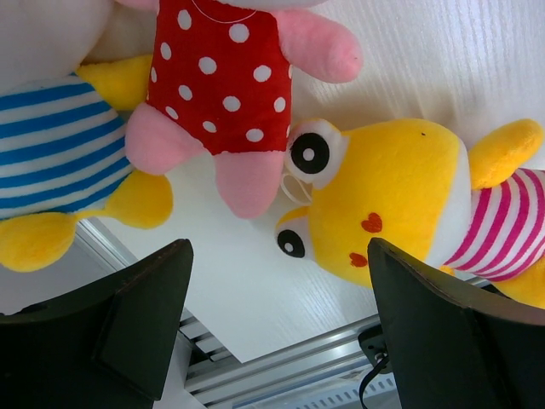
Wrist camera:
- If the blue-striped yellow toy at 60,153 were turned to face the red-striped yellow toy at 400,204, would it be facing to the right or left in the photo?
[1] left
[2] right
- [2] right
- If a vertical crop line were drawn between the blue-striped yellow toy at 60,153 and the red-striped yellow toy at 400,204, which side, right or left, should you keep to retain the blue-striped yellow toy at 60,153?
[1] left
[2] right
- [1] left
